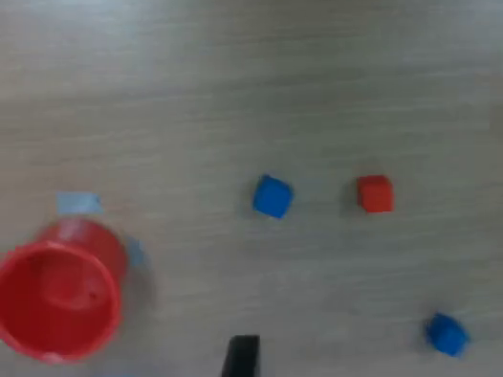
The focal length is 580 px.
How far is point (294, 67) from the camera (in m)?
0.49
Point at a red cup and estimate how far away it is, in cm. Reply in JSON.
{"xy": [60, 280], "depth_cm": 49.7}
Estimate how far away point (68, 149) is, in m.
0.48
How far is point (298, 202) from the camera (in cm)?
51.6
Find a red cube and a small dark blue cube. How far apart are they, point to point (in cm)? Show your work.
Red cube: pixel (375, 189), depth ≈ 49.4 cm
Small dark blue cube: pixel (273, 199), depth ≈ 48.3 cm
Offset across the image ≈ 8.6 cm
Depth offset = 49.4 − 48.3 = 1.1 cm
Straight-line distance = √(offset across the image² + depth offset²) = √(8.6² + 1.1²) = 8.7 cm
